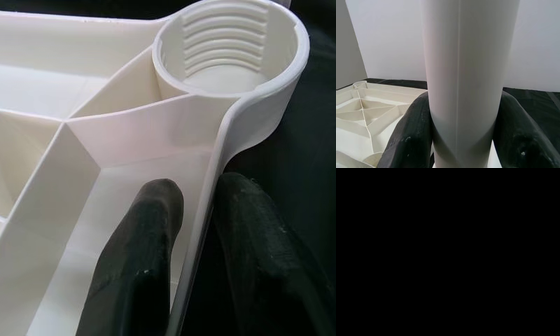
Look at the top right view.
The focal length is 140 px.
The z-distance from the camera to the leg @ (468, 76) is 5.3cm.
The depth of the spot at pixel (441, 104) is 5.8cm.
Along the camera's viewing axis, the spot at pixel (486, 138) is 6.5cm out.
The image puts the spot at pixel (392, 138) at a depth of 5.9cm.
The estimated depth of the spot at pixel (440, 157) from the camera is 7.3cm.
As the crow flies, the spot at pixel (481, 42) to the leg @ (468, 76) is 1.4cm.
